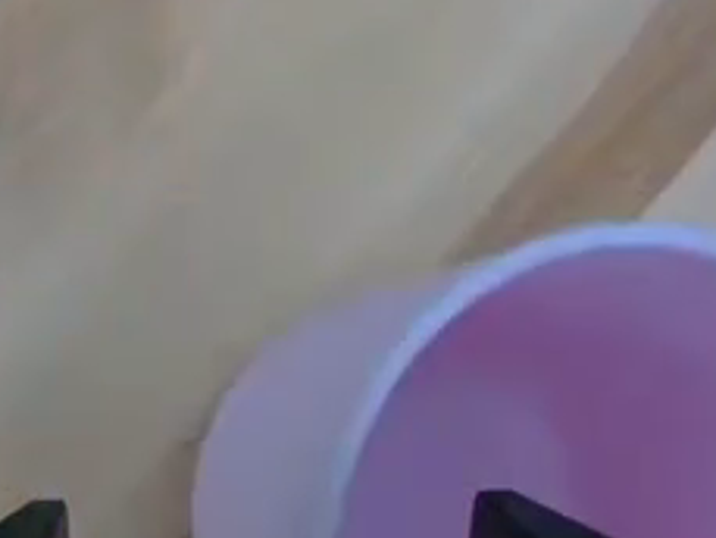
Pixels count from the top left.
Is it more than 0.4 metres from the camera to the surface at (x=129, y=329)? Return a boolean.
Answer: false
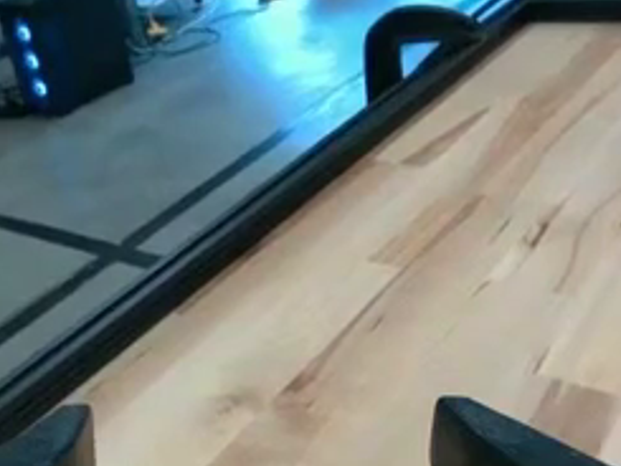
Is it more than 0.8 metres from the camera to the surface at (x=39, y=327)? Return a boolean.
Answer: true
